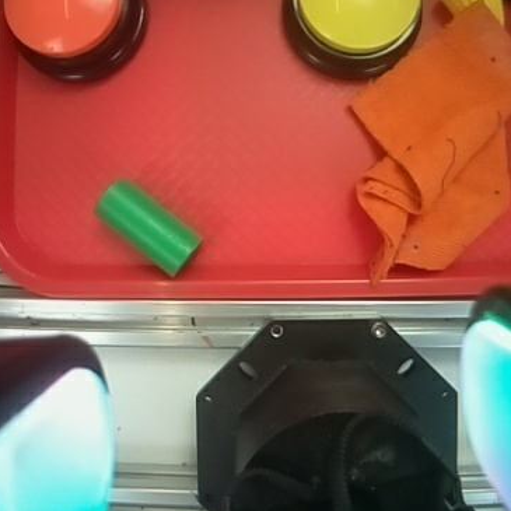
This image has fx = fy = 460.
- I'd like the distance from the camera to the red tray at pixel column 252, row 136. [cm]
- That's 28.6 centimetres.
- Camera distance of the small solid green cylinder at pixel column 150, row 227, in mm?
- Somewhere near 257 millimetres.
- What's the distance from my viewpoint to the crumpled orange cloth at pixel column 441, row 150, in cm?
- Maybe 25.9 centimetres.
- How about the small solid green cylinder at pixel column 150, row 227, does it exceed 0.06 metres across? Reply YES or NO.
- NO
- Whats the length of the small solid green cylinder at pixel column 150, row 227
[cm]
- Around 6.1 centimetres, longest side.
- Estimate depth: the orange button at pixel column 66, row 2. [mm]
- Depth: 250 millimetres.
